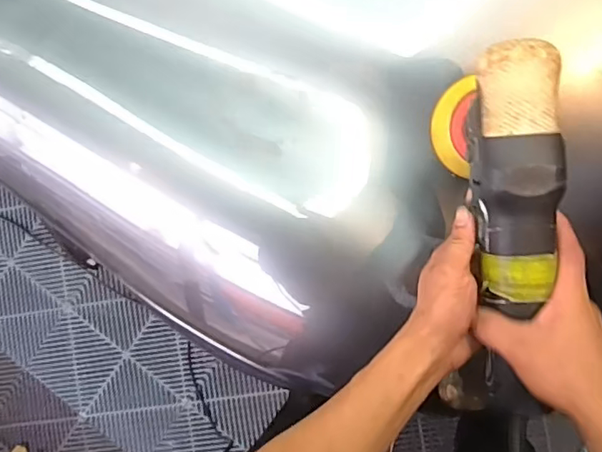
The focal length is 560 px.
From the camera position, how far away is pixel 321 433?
413 millimetres

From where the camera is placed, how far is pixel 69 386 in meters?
1.401

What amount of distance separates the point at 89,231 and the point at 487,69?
1.468ft

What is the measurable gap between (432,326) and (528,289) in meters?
0.080

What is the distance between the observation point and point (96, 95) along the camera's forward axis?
2.128 feet

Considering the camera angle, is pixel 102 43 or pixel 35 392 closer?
pixel 102 43

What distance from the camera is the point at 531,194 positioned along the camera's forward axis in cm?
40.9

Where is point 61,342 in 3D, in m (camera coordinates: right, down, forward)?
(-0.594, 0.291, 1.413)

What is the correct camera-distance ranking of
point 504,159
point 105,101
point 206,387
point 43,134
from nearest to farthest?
1. point 504,159
2. point 43,134
3. point 105,101
4. point 206,387

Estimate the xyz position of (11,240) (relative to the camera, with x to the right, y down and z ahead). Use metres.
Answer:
(-0.732, 0.036, 1.437)

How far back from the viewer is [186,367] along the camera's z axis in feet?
4.458

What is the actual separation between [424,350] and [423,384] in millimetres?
30

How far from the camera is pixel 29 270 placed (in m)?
1.426

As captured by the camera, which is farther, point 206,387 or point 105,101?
point 206,387

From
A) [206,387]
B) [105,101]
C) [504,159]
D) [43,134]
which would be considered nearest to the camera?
[504,159]

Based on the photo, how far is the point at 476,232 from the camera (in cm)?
45.0

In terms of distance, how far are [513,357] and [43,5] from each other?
542mm

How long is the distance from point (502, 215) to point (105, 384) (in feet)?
3.989

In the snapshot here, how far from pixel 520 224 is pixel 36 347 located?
1321 millimetres

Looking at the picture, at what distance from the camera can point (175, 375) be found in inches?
53.77

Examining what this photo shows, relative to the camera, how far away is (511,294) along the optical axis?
43.5 centimetres

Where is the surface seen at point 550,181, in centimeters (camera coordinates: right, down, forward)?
(18.7, -3.4, 41.0)
